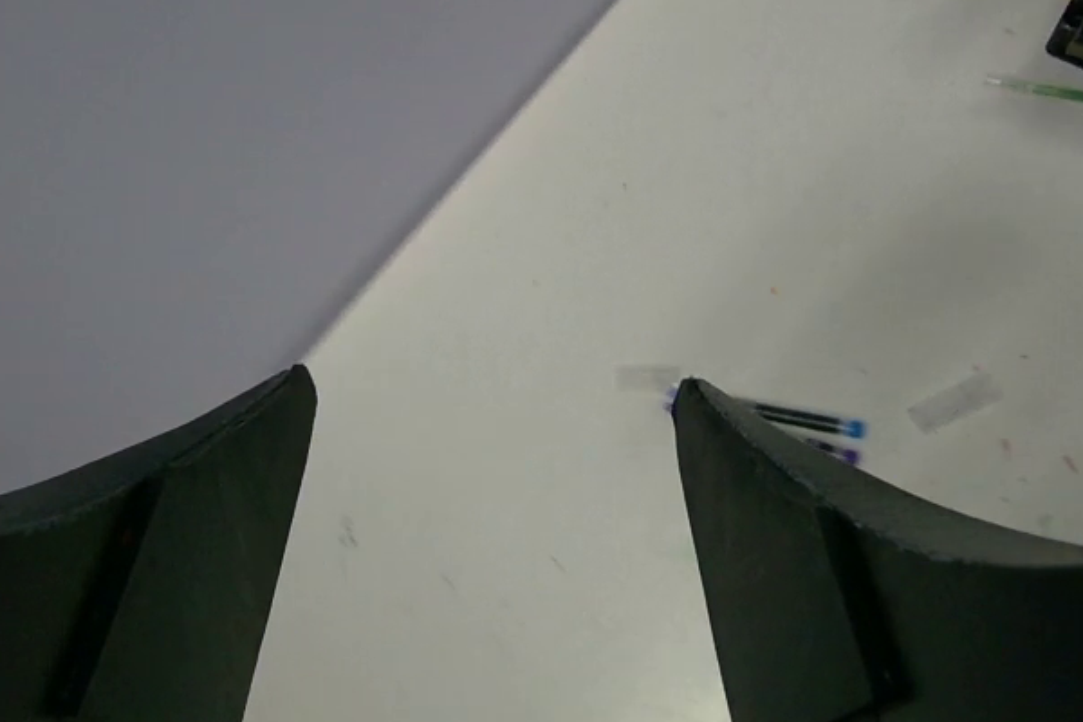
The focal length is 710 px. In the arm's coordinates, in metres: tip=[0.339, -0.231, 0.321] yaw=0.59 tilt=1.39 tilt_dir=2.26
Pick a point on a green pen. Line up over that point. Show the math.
Green pen: at (1008, 83)
Spot straight below the gripper: (787, 569)
Offset right in the image ~ 0.174 m
Offset up in the image ~ 0.266 m
Image right, in the arm's axes = (cos(yaw), sin(yaw)) = (cos(0.59), sin(0.59)) = (0.831, 0.556)
Image up, in the arm's axes = (-sin(yaw), cos(yaw)) = (-0.556, 0.831)
Move = offset right * image right + offset up * image up = 0.174 * (0.831, 0.556) + 0.266 * (-0.556, 0.831) = (-0.003, 0.318) m
New position = tip + move = (0.339, -0.231) + (-0.003, 0.318) = (0.336, 0.087) m
Length of the move = sqrt((-0.003)**2 + 0.318**2) = 0.318 m
Already lined up (within 0.02 m)? 0.318 >= 0.02, so no
